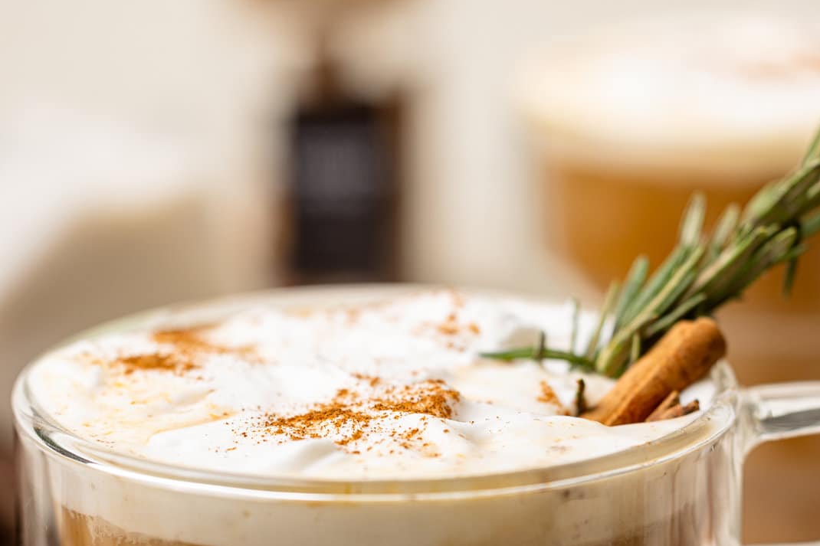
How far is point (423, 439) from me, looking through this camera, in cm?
29.7
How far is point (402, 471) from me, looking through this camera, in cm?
28.9
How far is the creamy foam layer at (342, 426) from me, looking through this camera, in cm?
30.2
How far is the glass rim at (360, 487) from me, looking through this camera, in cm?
28.6
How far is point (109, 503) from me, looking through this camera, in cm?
30.2
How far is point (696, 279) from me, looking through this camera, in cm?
34.0
